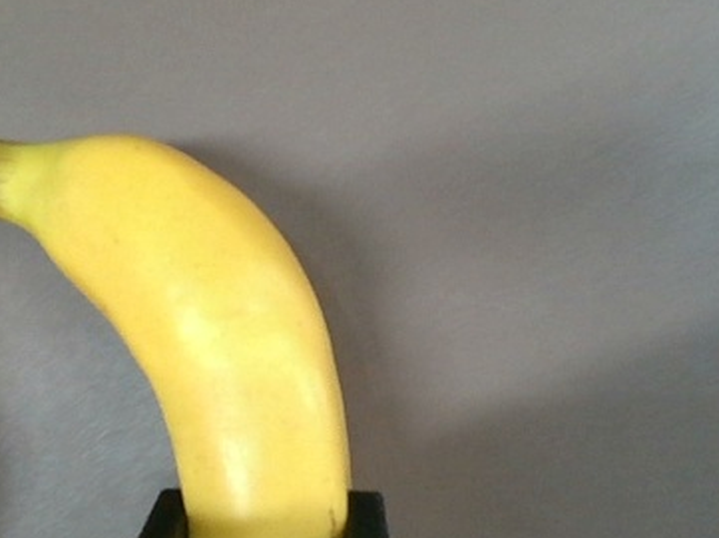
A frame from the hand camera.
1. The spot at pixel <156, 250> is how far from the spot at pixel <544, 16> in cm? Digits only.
11.0
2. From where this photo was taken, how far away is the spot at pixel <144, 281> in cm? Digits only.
14.1
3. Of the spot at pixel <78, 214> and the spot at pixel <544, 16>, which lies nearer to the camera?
spot at pixel <78, 214>
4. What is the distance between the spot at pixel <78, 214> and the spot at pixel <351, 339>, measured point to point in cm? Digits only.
7.1
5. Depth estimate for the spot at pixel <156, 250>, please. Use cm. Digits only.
14.2
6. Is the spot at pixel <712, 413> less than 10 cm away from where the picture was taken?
no
